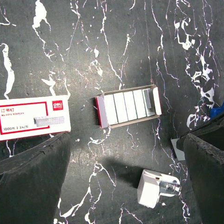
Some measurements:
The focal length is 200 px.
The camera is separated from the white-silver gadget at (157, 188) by nineteen centimetres.
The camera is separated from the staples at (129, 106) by twenty-five centimetres.
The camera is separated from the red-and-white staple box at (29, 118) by nineteen centimetres.
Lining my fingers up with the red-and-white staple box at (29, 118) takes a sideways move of nine centimetres left.
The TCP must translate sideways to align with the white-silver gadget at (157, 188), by three centimetres right.
